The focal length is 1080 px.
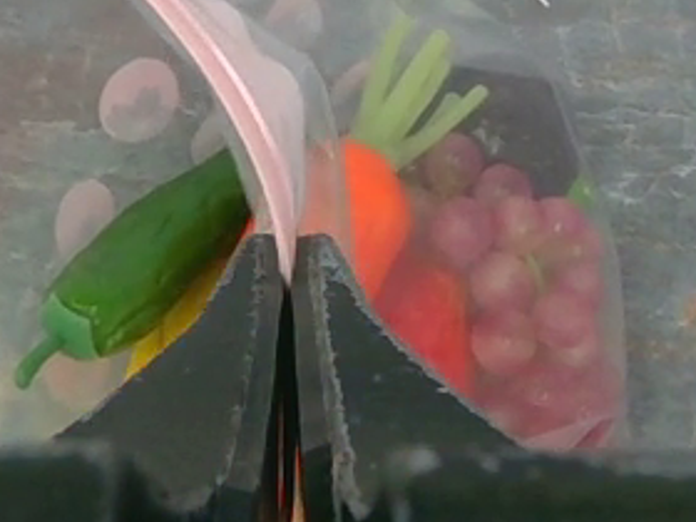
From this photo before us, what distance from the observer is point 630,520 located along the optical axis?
1.36 inches

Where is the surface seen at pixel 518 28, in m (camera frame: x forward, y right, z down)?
(0.429, 0.069, -0.094)

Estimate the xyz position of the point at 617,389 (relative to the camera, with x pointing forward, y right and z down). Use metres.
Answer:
(0.396, 0.096, 0.044)

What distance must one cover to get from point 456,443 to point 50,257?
33.2cm

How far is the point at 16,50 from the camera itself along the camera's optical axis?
1.349 feet

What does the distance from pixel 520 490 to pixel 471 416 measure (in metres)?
0.051

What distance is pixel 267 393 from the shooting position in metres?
0.094

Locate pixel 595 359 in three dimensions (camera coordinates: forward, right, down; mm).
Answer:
(394, 88, 34)

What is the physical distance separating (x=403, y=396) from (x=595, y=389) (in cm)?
31.2

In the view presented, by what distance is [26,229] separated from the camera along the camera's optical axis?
0.395 meters

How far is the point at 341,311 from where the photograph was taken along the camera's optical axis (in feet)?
0.371

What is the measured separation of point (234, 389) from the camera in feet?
0.302

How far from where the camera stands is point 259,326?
0.109 metres

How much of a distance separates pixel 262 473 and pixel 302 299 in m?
0.042

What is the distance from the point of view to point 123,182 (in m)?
0.401

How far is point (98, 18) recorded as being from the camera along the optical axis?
0.417 metres
